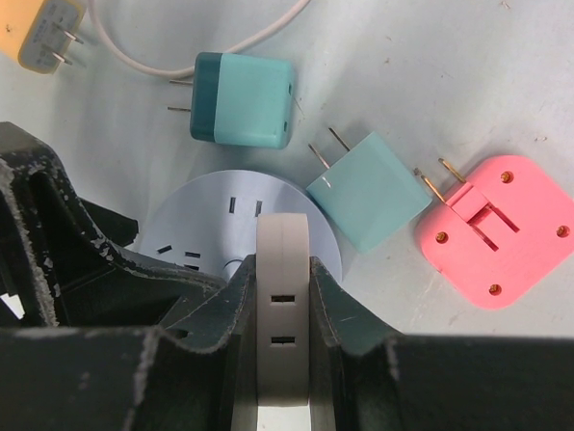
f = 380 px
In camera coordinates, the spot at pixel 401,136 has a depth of 19.1 cm.
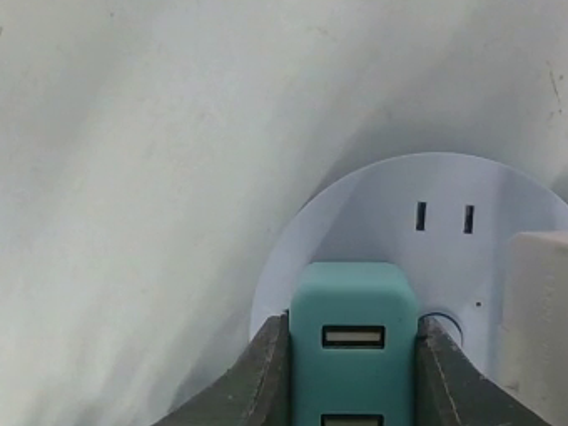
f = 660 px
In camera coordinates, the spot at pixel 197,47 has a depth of 19.9 cm.
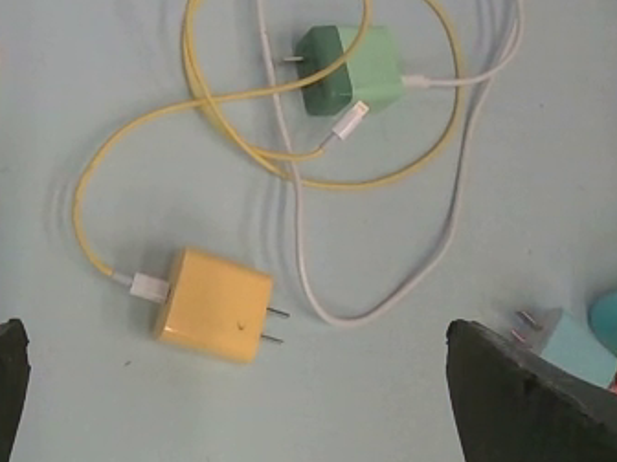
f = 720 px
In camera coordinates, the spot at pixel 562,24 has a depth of 46.2 cm.
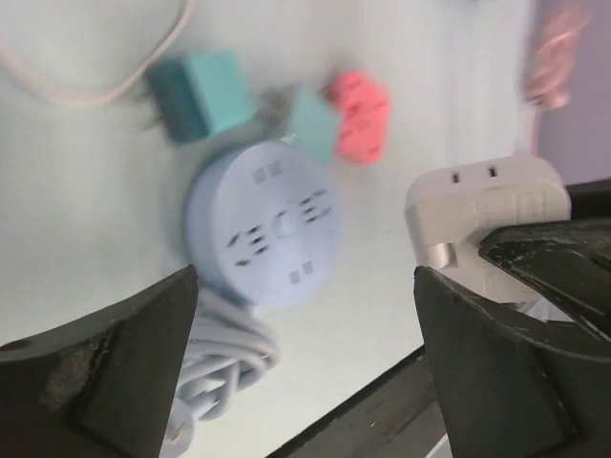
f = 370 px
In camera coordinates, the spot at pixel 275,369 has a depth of 26.5 cm.
